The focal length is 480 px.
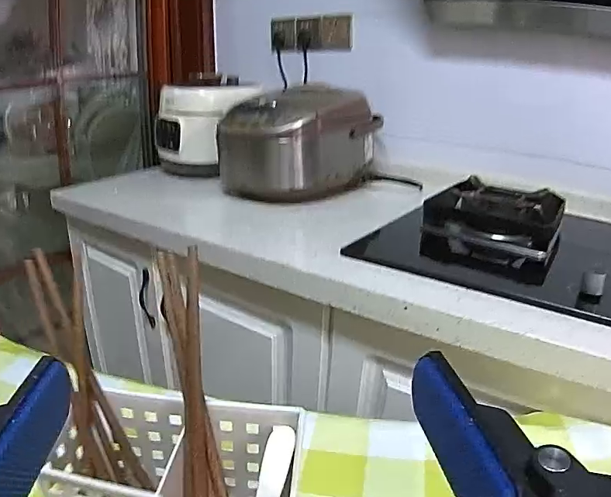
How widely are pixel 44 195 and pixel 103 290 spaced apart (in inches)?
15.27

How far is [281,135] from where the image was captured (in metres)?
0.87

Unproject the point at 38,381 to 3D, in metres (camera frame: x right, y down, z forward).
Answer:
(-0.064, 0.033, 0.100)

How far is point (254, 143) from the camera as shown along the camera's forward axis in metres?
0.90

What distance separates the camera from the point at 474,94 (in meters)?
1.00

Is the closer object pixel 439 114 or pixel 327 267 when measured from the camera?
pixel 327 267

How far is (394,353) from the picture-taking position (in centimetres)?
60.8

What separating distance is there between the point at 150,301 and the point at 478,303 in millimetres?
643

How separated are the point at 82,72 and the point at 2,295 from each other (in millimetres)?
682

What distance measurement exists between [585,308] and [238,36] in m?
1.22

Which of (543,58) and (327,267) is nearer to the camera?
(327,267)

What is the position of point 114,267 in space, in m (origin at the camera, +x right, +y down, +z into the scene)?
(-0.415, 0.044, 0.987)

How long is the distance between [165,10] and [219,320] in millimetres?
1044

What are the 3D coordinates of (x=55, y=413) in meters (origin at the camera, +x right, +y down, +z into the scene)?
(-0.061, 0.042, 0.103)

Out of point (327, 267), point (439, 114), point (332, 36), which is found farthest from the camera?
point (332, 36)

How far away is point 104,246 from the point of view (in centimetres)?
99.0

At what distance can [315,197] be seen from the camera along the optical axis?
37.90 inches

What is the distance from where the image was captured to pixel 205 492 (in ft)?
0.87

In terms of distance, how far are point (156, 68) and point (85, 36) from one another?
9.99 inches

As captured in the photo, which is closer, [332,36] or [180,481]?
[180,481]

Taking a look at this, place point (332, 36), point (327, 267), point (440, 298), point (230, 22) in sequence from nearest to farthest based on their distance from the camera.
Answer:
point (440, 298) → point (327, 267) → point (332, 36) → point (230, 22)

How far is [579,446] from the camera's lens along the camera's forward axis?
0.42 meters

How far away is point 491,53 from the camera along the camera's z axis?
943 millimetres
